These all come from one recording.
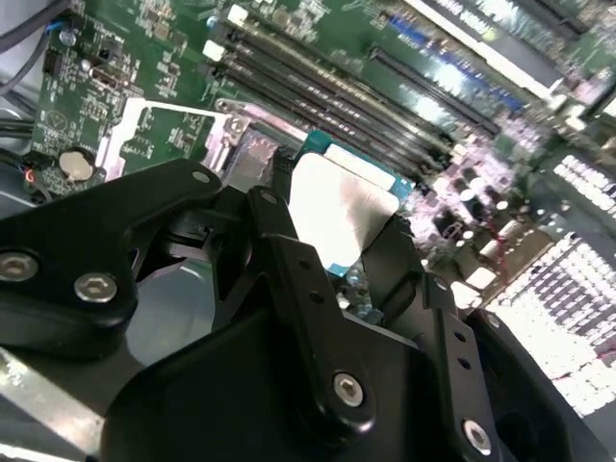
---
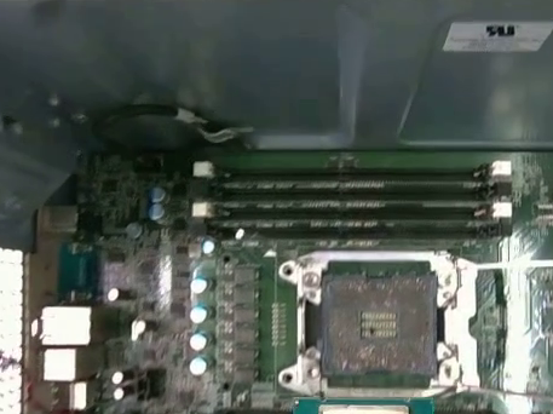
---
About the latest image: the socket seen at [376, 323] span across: 2.3 inches
